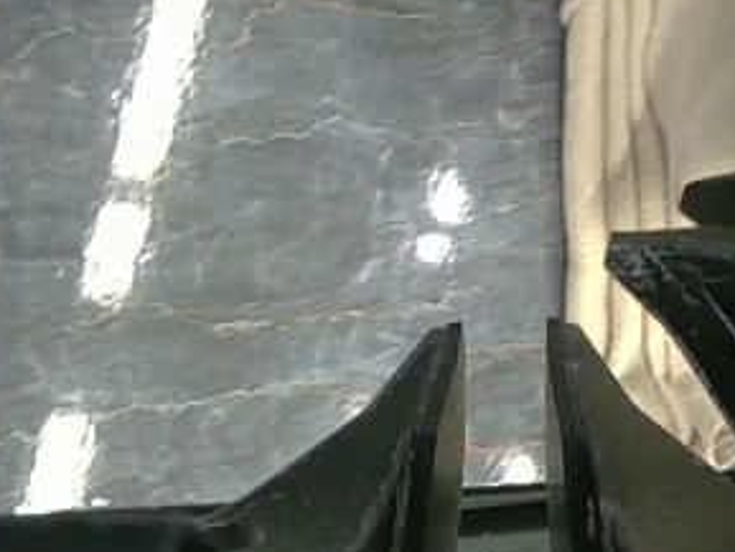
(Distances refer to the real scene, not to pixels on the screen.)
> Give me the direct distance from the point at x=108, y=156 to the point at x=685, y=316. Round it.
approx 15 cm
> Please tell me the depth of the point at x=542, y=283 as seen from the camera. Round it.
Roughly 33 cm.
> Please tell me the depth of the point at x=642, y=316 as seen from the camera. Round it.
The camera is 33 cm from the point at x=642, y=316.
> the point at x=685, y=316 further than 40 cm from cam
No.
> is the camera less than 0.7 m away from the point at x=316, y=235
Yes.
